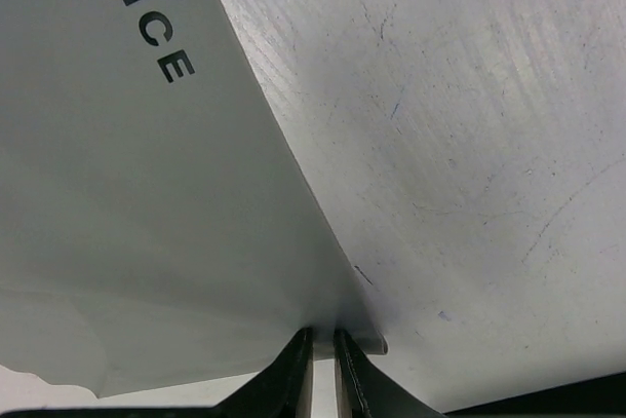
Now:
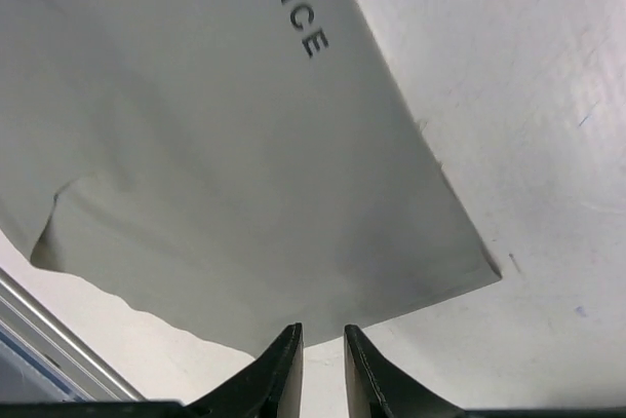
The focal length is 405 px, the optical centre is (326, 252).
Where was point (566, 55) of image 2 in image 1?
[356, 32]
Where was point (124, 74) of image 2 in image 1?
out of view
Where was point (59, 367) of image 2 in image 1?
out of view
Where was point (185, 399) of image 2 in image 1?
out of view
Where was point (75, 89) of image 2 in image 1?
out of view
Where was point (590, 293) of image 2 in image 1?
[449, 296]
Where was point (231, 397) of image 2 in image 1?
on the gripper
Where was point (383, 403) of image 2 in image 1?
on the gripper
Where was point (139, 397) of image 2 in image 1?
out of view
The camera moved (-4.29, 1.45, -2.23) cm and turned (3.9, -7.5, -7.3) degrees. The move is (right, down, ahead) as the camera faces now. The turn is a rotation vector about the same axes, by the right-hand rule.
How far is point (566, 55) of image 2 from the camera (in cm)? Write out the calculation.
Same point in image 1: (356, 32)
Lens distortion: small
Without the rotation = (356, 32) rotated by (-3.9, 7.5, 7.3) degrees = (434, 71)
Disparity in x = 434 - 566 = -132 px
Pixels from centre = 434 - 326 = 108 px
Depth = (focal length * move right - pixels from centre * move ahead) / disparity = (405 * (-4.29) - 108 * (-2.23)) / (-132) = (-1737.45 - (-240.84)) / (-132) = -1496.61 / (-132) = 11.3 cm
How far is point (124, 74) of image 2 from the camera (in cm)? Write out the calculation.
Same point in image 1: out of view, so can't triangulate
Estimated depth ≈ 15.2 cm
